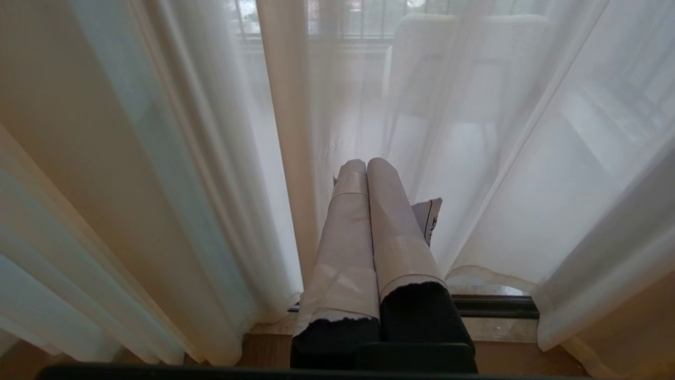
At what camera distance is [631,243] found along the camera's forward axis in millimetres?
683

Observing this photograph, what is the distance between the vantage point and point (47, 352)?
102.5 cm
